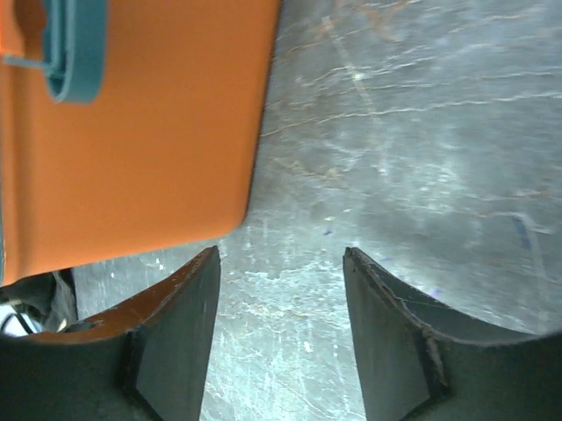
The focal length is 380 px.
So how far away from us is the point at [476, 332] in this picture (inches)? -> Depth: 2.6 inches.
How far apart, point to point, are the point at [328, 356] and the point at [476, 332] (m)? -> ~0.145 meters
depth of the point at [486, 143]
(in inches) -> Looks like 5.4 inches.
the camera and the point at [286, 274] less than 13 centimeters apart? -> No
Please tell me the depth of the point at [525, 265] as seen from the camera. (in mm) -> It's about 132 millimeters away.
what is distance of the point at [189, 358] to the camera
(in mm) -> Approximately 102 millimeters.
